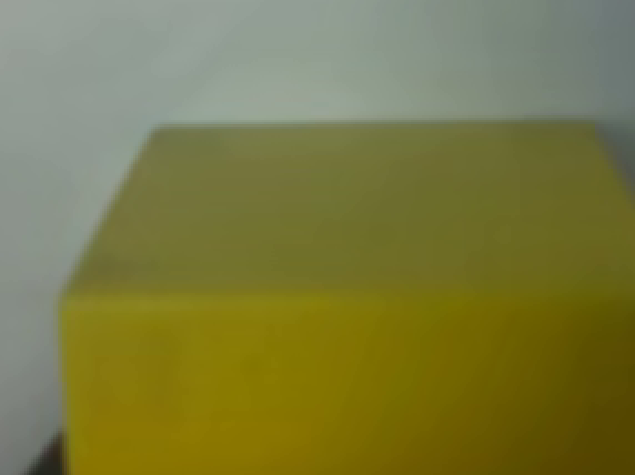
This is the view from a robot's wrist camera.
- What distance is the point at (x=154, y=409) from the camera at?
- 0.094 meters
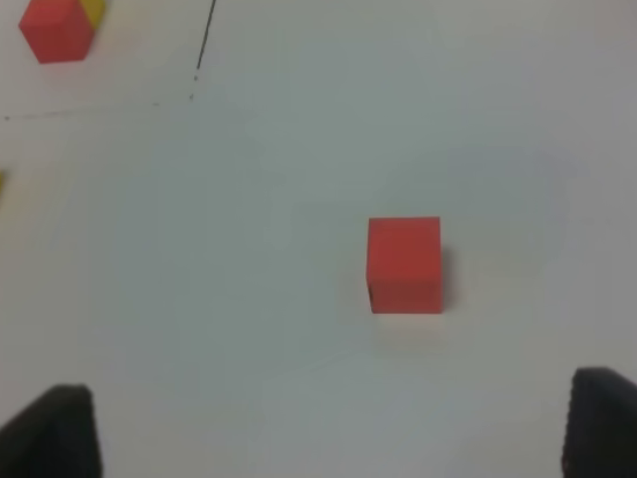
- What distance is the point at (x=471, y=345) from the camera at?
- 0.386 meters
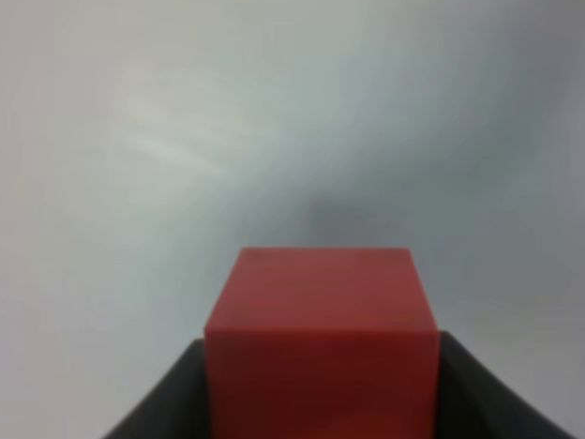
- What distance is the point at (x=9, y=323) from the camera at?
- 0.186 meters
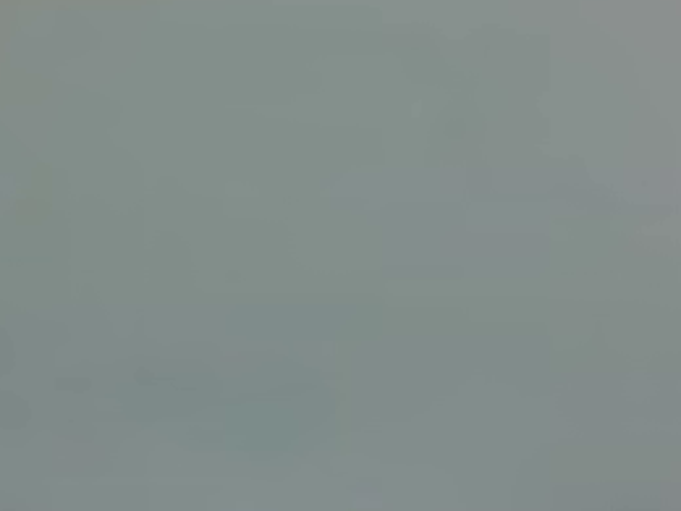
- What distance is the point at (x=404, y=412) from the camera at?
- 0.354 meters
